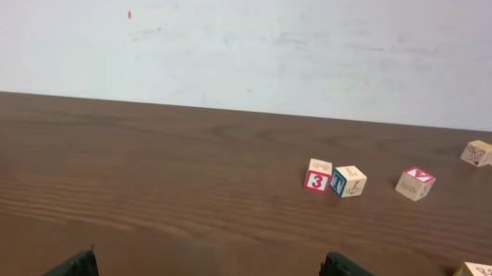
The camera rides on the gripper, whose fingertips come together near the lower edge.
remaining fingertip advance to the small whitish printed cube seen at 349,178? Estimated 25.4 centimetres.
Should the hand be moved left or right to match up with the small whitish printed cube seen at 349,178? Going by the photo, right.
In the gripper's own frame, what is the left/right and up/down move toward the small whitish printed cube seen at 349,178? Shift 17.2 centimetres to the right and 11.1 centimetres down.
